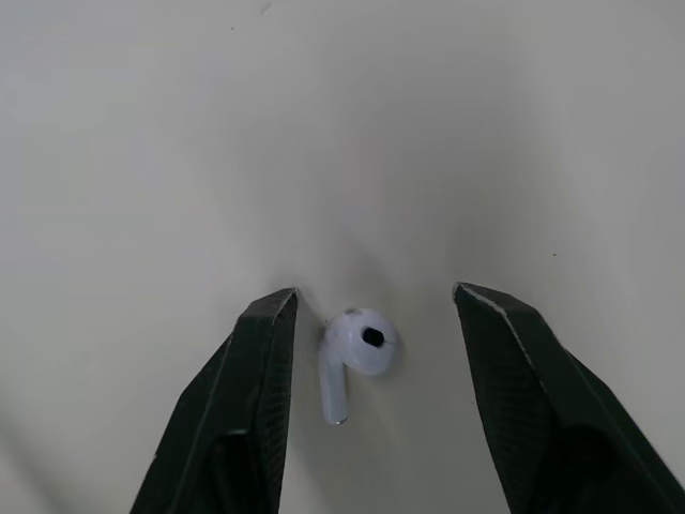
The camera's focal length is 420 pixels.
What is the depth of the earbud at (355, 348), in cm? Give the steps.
True size ≈ 2.3 cm
Opposite edges: (321, 391), (382, 316)
Apparent size = √((382 - 321)² + (391 - 316)²) = 97 px
Distance from the camera = focal length × true size / apparent size = 420 × 2.3 / 97 = 10.0 cm
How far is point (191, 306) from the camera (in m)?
0.101
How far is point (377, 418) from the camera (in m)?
0.104
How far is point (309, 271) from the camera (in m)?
0.102
